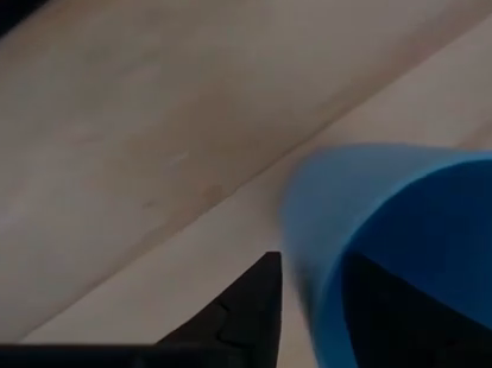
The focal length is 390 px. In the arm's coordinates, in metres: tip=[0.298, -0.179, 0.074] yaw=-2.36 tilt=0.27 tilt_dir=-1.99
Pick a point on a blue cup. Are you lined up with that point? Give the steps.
Blue cup: pixel (471, 221)
Going straight down, the gripper lands at: (257, 206)
Gap right in the picture ≈ 0.059 m
Gap up in the picture ≈ 0.007 m (measured in the arm's xy plane; from this camera angle, the point appears below the landing spot)
Picture right, in the arm's axes = (cos(yaw), sin(yaw)) = (cos(-2.36), sin(-2.36)) = (-0.710, -0.704)
Picture up, in the arm's axes = (-sin(yaw), cos(yaw)) = (0.704, -0.710)
Move = gap right × picture right + gap up × picture up = 0.059 × (-0.710, -0.704) + 0.007 × (0.704, -0.710) = (-0.037, -0.047) m
Goal = tip + move = (0.298, -0.179) + (-0.037, -0.047) = (0.261, -0.226) m
Distance to move = √((-0.037)² + (-0.047)²) = 0.060 m
Lined up (within 0.02 m)? 0.060 ≥ 0.02, so no
